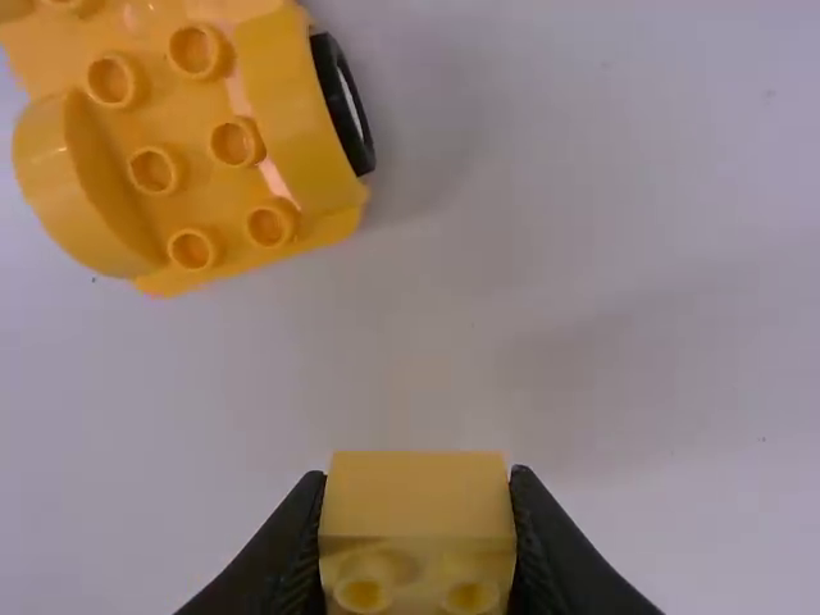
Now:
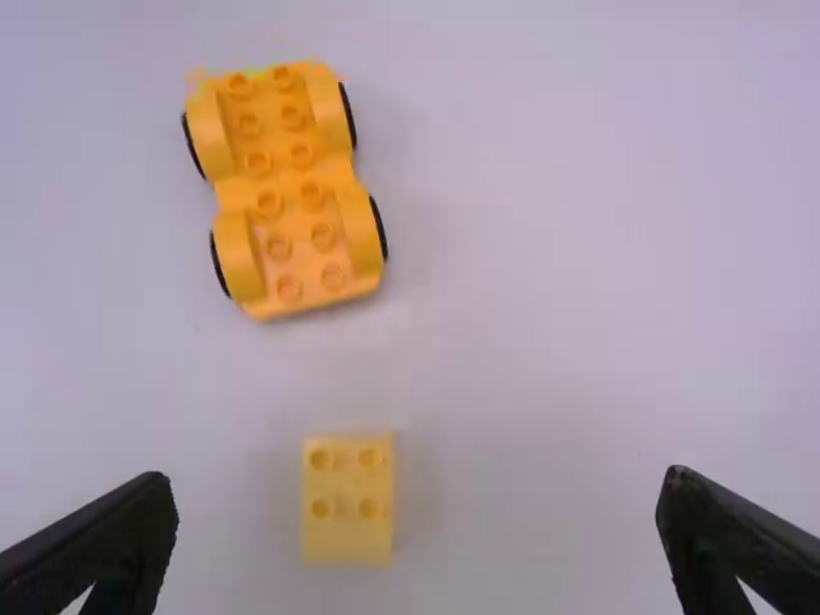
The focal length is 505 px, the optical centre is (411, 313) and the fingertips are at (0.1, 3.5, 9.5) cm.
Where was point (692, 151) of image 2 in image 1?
out of view
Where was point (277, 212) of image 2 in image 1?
[136, 100]
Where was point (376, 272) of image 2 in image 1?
[348, 208]
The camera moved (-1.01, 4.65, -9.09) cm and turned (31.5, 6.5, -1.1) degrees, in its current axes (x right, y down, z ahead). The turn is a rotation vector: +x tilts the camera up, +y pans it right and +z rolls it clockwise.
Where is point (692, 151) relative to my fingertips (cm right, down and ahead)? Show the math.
Same point in image 1: out of view, so can't triangulate
Estimated depth ≈ 22.6 cm
Right of the camera = (x − centre x) × depth ÷ focal length = (692 − 411) × 22.6 ÷ 505 = 12.6 cm
Down from the camera = (y − centre y) × depth ÷ focal length = (151 − 313) × 22.6 ÷ 505 = -7.2 cm
Offset = (right, down, depth) − fingertips = (12.6, -7.2, 22.6) − (0.1, 3.5, 9.5) = (12.5, -10.7, 13.1) cm
Between the fingers? no
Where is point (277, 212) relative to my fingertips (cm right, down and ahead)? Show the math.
Same point in image 1: (136, 100)
Lens distortion: small
Corrected for the turn = (136, 100) rotated by (-31.5, -6.5, 1.1) degrees = (82, 380)
Parallax in x = 82 − 277 = -195 px
Pixels from centre = 82 − 411 = -329 px
Depth = (focal length × move right − pixels from centre × move ahead) ÷ parallax = (505 × (-1.01) − (-329) × (-9.09)) ÷ (-195) = (-510.05 − 2990.61) ÷ (-195) = -3500.66 ÷ (-195) = 18.0 cm
Right of the camera = (x − centre x) × depth ÷ focal length = (277 − 411) × 18.0 ÷ 505 = -4.8 cm
Down from the camera = (y − centre y) × depth ÷ focal length = (212 − 313) × 18.0 ÷ 505 = -3.6 cm
Offset = (right, down, depth) − fingertips = (-4.8, -3.6, 18.0) − (0.1, 3.5, 9.5) = (-4.9, -7.1, 8.5) cm
Between the fingers? no
